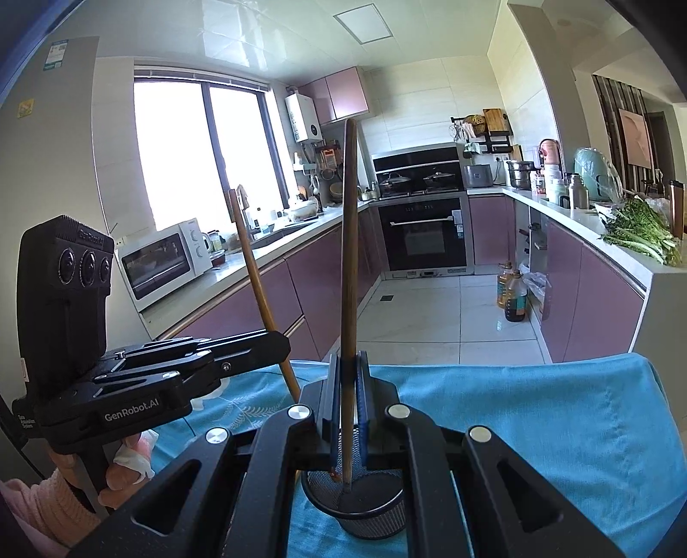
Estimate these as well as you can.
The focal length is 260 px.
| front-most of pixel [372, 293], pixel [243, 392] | pixel [243, 392] |
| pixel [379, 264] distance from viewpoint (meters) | 2.57 |
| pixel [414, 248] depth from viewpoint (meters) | 2.38 |
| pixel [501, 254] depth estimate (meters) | 2.07 |
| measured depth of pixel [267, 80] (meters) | 1.79 |
